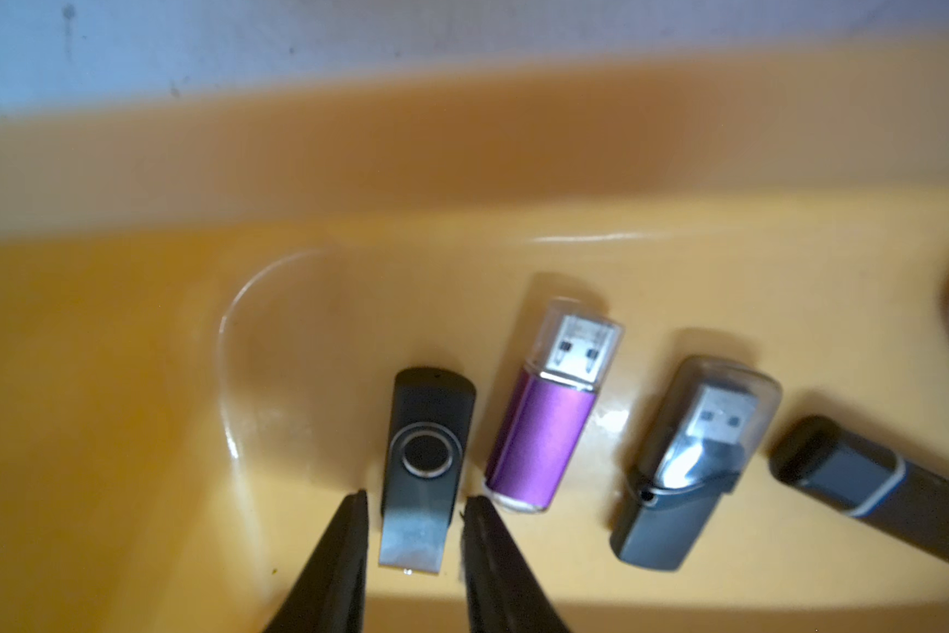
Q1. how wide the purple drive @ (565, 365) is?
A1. about 17 mm

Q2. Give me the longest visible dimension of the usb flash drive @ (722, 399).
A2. about 54 mm

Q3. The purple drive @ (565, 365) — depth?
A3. about 81 mm

